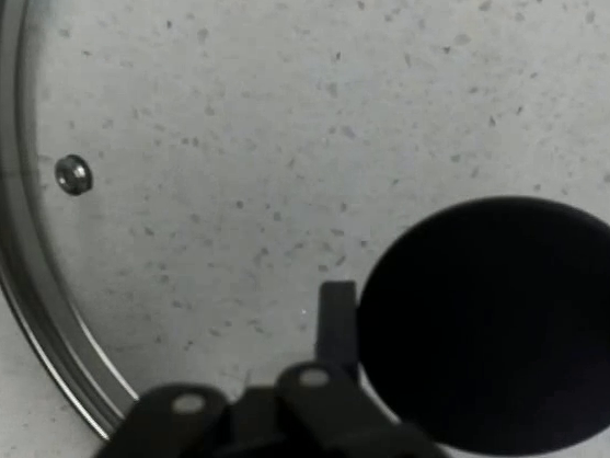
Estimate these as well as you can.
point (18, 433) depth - 30 centimeters
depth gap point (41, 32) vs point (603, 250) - 9 centimeters
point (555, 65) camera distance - 21 centimeters
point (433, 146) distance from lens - 22 centimeters
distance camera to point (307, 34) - 22 centimeters
